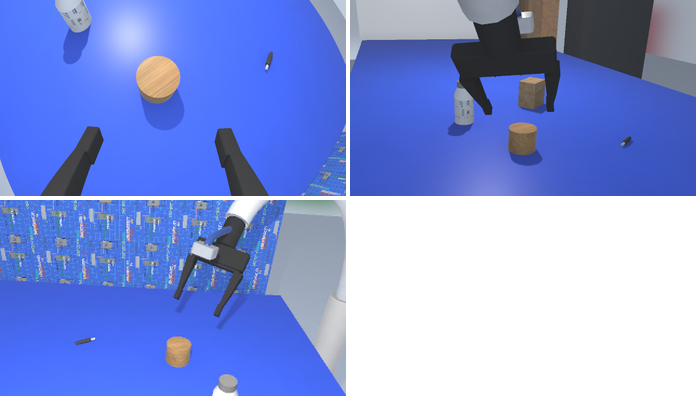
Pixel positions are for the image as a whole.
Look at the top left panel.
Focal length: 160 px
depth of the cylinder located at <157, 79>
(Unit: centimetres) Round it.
19 centimetres
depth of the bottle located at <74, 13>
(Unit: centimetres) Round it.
19 centimetres
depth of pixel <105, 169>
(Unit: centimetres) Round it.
20 centimetres
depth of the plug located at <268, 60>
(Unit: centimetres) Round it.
26 centimetres
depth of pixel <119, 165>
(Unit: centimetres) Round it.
20 centimetres
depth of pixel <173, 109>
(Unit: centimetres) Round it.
23 centimetres
